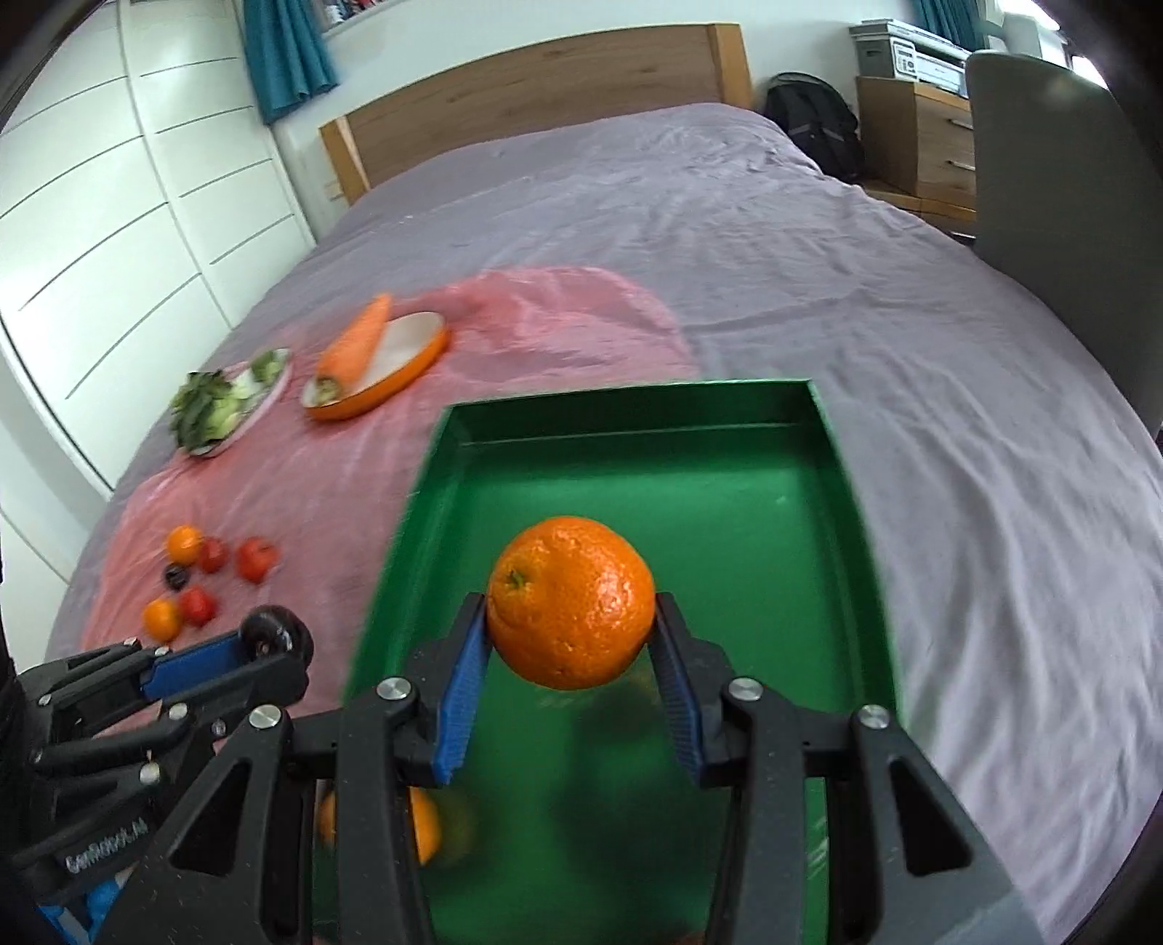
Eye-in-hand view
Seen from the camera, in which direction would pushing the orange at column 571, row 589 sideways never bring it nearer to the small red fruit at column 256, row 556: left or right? Right.
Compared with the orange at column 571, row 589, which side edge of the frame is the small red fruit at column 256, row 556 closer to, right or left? Left.
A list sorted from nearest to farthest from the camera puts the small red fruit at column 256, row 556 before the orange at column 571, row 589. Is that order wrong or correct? Wrong.
